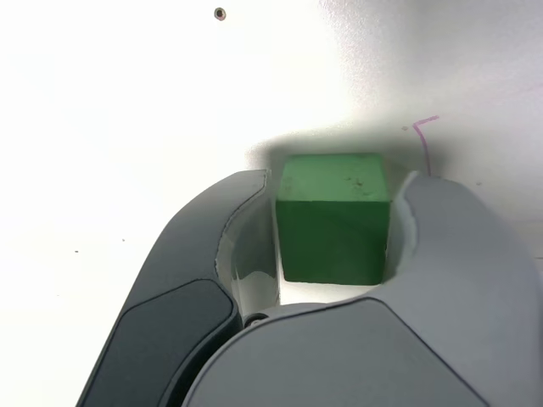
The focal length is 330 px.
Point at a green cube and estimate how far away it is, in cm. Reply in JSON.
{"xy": [333, 208], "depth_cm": 11.3}
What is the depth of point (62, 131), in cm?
16.5
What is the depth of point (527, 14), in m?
0.108
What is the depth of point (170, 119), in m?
0.151
